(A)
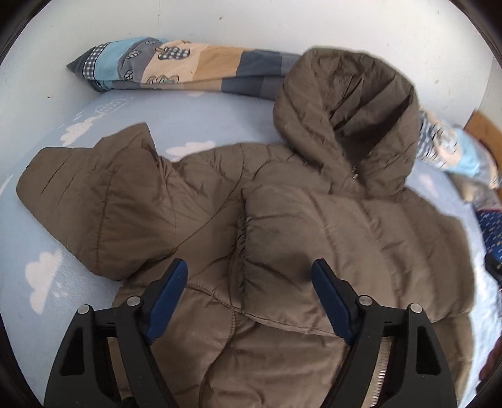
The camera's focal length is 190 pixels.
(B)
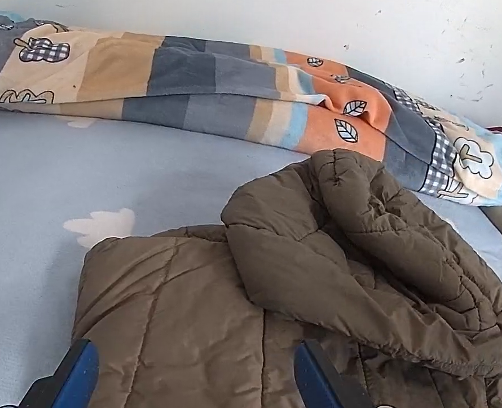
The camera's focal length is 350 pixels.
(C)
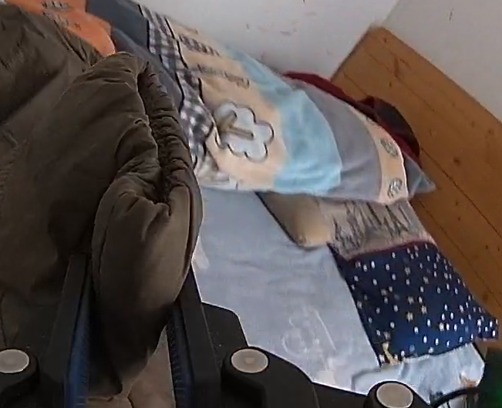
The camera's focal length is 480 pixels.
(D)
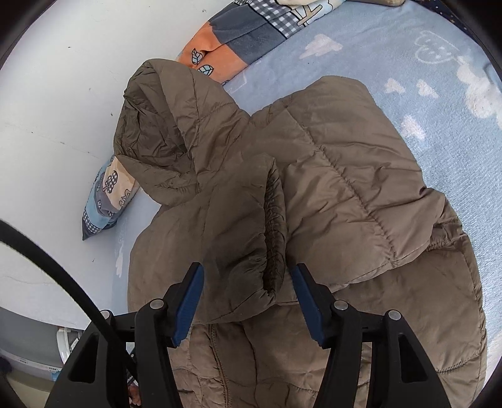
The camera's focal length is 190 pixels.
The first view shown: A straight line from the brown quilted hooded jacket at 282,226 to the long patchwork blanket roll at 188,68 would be 51.1 cm long.
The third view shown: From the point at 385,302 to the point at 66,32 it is 67.1 cm.
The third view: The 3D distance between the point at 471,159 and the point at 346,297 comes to 53.0 cm.
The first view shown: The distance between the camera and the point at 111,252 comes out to 12.8 cm.
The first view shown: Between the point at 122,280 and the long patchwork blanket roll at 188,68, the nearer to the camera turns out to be the point at 122,280.
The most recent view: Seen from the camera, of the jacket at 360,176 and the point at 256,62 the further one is the point at 256,62.
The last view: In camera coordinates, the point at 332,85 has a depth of 13.4 cm.
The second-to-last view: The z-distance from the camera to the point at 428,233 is 100.7 cm.
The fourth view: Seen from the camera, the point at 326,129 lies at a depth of 13.4 cm.
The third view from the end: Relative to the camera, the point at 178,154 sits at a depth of 51.5 cm.
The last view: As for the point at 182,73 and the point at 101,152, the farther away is the point at 101,152.
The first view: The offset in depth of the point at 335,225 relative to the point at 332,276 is 5.6 cm.
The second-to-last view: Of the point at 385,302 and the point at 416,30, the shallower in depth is the point at 385,302.
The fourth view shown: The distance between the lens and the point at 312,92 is 14.6 cm.
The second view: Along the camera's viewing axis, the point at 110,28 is 85.3 cm out.
